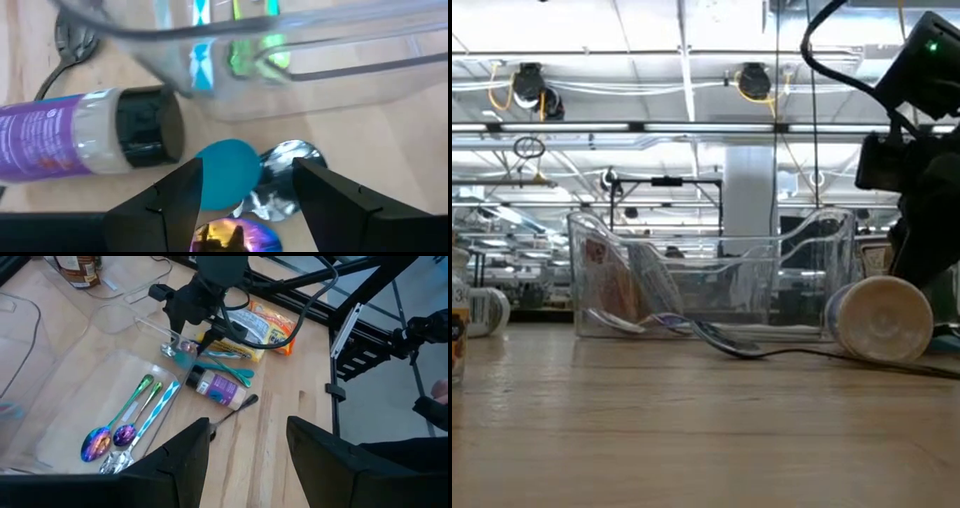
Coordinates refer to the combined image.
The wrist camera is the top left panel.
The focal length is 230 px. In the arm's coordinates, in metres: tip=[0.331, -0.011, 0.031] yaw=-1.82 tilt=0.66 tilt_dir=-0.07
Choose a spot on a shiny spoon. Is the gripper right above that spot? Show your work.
Shiny spoon: pixel (281, 162)
Where the gripper would land: (248, 167)
Error right in the picture: about 0.018 m
Error up in the picture: about 0.003 m
Picture right, in the arm's axes = (cos(yaw), sin(yaw)) = (cos(-1.82), sin(-1.82)) = (-0.247, -0.969)
Picture up, in the arm's axes = (-sin(yaw), cos(yaw)) = (0.969, -0.247)
Move = error right * picture right + error up * picture up = 0.018 * (-0.247, -0.969) + 0.003 * (0.969, -0.247) = (-0.002, -0.018) m
New position = tip + move = (0.331, -0.011) + (-0.002, -0.018) = (0.329, -0.029) m
Distance to move = sqrt((-0.002)^2 + (-0.018)^2) = 0.018 m
Lined up (within 0.02 m)? 0.018 < 0.02, so yes
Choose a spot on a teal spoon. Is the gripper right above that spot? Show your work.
Teal spoon: pixel (225, 182)
Where the gripper would land: (248, 167)
Error right in the picture: about -0.012 m
Error up in the picture: about -0.008 m
Picture right, in the arm's axes = (cos(yaw), sin(yaw)) = (cos(-1.82), sin(-1.82)) = (-0.247, -0.969)
Picture up, in the arm's axes = (-sin(yaw), cos(yaw)) = (0.969, -0.247)
Move = error right * picture right + error up * picture up = -0.012 * (-0.247, -0.969) + (-0.008) * (0.969, -0.247) = (-0.005, 0.014) m
New position = tip + move = (0.331, -0.011) + (-0.005, 0.014) = (0.326, 0.003) m
Distance to move = sqrt((-0.005)^2 + 0.014^2) = 0.015 m
Lined up (within 0.02 m)? 0.015 < 0.02, so yes
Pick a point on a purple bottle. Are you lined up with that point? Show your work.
Purple bottle: pixel (83, 140)
Where the gripper would land: (248, 167)
Error right in the picture: about -0.076 m
Error up in the picture: about 0.011 m
Picture right, in the arm's axes = (cos(yaw), sin(yaw)) = (cos(-1.82), sin(-1.82)) = (-0.247, -0.969)
Picture up, in the arm's axes = (-sin(yaw), cos(yaw)) = (0.969, -0.247)
Move = error right * picture right + error up * picture up = -0.076 * (-0.247, -0.969) + 0.011 * (0.969, -0.247) = (0.029, 0.071) m
New position = tip + move = (0.331, -0.011) + (0.029, 0.071) = (0.360, 0.060) m
Distance to move = sqrt(0.029^2 + 0.071^2) = 0.077 m
Lined up (within 0.02 m)? 0.077 >= 0.02, so no
